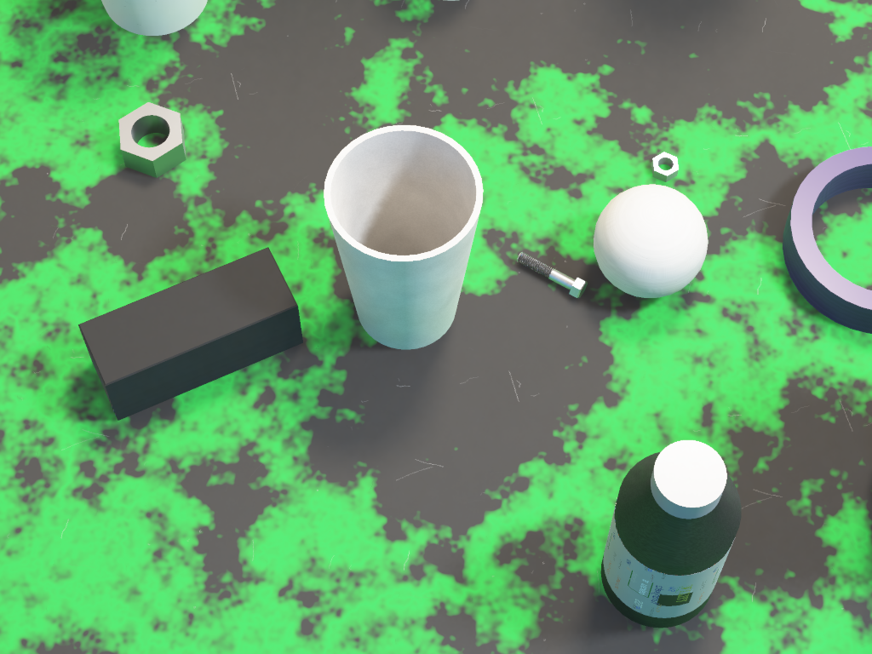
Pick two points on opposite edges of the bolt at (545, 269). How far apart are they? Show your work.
Physical size ~ 3.9 cm
Edge pixels: (519, 254), (583, 291)
Size in pixels = sqrt((583 - 519)**2 + (291 - 254)**2) = 74 px
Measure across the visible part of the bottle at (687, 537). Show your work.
Physical size ~ 5.1 cm
Edge pixels: (612, 518), (730, 548)
Size in pixels = sqrt((730 - 612)**2 + (548 - 518)**2) = 122 px
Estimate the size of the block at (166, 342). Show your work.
Physical size ~ 10.0 cm
Edge pixels: (97, 372), (290, 291)
Size in pixels = sqrt((290 - 97)**2 + (372 - 291)**2) = 209 px
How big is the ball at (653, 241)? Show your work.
Physical size ~ 5.5 cm
Edge pixels: (593, 241), (707, 241)
Size in pixels = 707 - 593 = 114 px
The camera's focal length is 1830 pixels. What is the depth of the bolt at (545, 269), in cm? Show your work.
Distance = focal length * physical size / size in pixels = 1830 * 3.9 / 74 = 96.4 cm
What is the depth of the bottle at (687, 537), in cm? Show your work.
Distance = focal length * physical size / size in pixels = 1830 * 5.1 / 122 = 76.5 cm
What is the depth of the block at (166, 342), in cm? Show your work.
Distance = focal length * physical size / size in pixels = 1830 * 10.0 / 209 = 87.6 cm
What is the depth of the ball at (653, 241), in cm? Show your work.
Distance = focal length * physical size / size in pixels = 1830 * 5.5 / 114 = 88.3 cm
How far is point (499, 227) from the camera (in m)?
0.95
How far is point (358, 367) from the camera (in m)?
0.91
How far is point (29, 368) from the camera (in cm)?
91.1
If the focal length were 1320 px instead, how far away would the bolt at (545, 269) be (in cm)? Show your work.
Distance = focal length * physical size / size in pixels = 1320 * 3.9 / 74 = 69.6 cm
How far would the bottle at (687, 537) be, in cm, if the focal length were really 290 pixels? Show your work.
Distance = focal length * physical size / size in pixels = 290 * 5.1 / 122 = 12.1 cm
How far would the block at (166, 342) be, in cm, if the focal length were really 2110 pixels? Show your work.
Distance = focal length * physical size / size in pixels = 2110 * 10.0 / 209 = 101.0 cm
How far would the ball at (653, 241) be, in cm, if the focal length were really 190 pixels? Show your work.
Distance = focal length * physical size / size in pixels = 190 * 5.5 / 114 = 9.2 cm
